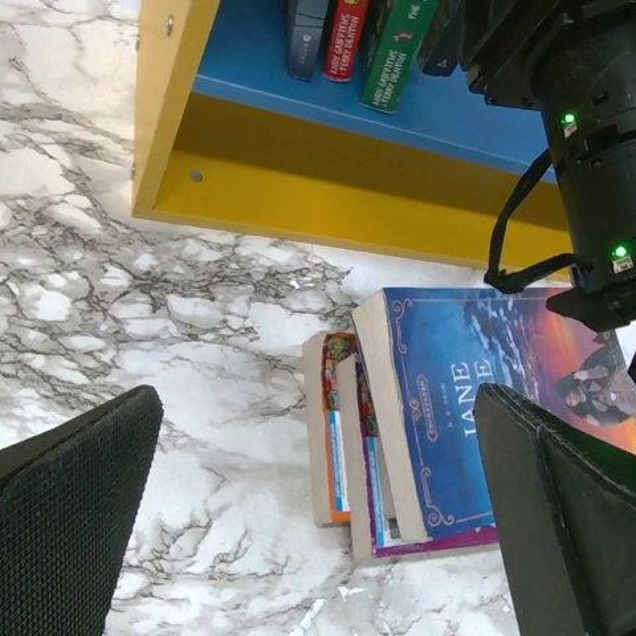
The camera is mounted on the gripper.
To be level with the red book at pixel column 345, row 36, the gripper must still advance 0.24 m.
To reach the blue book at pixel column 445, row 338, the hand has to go right.
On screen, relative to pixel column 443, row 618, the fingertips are higher.
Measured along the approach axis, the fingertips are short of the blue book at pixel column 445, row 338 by 0.14 m.
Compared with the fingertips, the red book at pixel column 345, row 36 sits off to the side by 0.01 m right.
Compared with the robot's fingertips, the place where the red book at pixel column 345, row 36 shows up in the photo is higher.
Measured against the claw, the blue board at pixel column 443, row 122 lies right.
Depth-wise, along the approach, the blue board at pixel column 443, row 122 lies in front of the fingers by 0.26 m.
